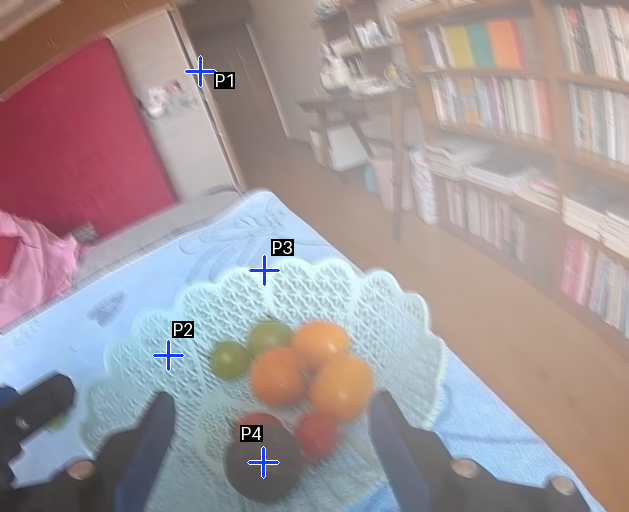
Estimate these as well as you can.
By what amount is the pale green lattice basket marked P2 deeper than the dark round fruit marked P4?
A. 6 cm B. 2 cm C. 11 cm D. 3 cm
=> C. 11 cm
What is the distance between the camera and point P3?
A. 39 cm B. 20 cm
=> A. 39 cm
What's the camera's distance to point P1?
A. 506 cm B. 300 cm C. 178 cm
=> B. 300 cm
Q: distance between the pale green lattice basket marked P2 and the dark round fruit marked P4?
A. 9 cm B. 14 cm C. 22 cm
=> B. 14 cm
